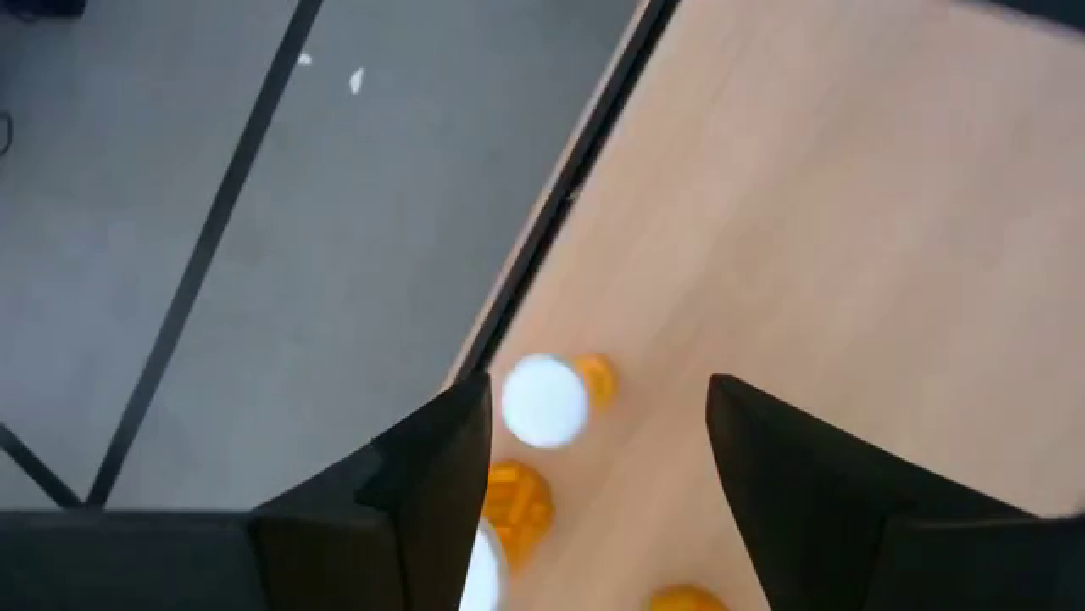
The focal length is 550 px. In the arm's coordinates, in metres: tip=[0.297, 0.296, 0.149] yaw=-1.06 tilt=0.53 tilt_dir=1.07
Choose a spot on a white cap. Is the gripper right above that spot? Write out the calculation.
White cap: pixel (545, 392)
Spot straight below the gripper: (656, 386)
Offset right in the image ~ -0.024 m
Offset up in the image ~ 0.001 m
Image right, in the arm's axes = (cos(yaw), sin(yaw)) = (cos(-1.06), sin(-1.06)) = (0.489, -0.872)
Image up, in the arm's axes = (-sin(yaw), cos(yaw)) = (0.872, 0.489)
Move = offset right * image right + offset up * image up = -0.024 * (0.489, -0.872) + 0.001 * (0.872, 0.489) = (-0.011, 0.021) m
Goal = tip + move = (0.297, 0.296) + (-0.011, 0.021) = (0.286, 0.317) m
Length of the move = sqrt((-0.011)**2 + 0.021**2) = 0.024 m
Lined up (within 0.02 m)? 0.024 >= 0.02, so no
